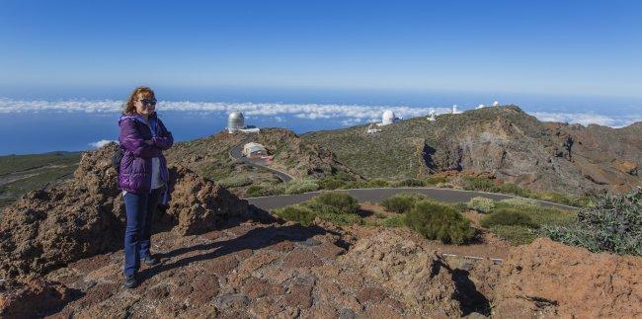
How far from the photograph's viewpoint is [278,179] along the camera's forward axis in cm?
2683

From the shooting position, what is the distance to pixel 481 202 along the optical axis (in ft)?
44.3

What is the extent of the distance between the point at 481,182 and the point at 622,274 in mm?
17988

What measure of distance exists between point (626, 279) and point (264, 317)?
323 centimetres

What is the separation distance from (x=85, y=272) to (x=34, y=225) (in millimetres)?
970

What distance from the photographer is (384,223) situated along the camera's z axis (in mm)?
10266

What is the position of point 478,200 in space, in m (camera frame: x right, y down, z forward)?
(5.45, 1.44, 13.84)

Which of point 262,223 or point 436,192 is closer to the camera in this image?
point 262,223

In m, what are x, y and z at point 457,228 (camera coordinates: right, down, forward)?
(2.99, 1.51, 8.73)

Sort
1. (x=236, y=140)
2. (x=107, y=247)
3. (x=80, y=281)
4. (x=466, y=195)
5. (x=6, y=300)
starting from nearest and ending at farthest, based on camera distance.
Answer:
(x=6, y=300)
(x=80, y=281)
(x=107, y=247)
(x=466, y=195)
(x=236, y=140)

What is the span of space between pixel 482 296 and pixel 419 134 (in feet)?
154

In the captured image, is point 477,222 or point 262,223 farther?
point 477,222

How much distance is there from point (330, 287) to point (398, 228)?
18.0 feet

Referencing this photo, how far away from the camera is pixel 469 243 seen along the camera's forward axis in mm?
8805

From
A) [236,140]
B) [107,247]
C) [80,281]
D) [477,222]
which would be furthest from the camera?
[236,140]

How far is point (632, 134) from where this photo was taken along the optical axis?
55.6 m

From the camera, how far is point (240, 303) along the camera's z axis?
12.8ft

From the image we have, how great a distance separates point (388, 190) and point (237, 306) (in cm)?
1573

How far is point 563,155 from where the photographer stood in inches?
1655

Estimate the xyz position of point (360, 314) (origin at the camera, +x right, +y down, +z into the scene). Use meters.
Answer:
(0.37, 1.47, 3.78)

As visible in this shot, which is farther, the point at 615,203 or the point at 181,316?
the point at 615,203

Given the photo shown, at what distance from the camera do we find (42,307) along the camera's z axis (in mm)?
3682

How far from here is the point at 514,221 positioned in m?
10.5
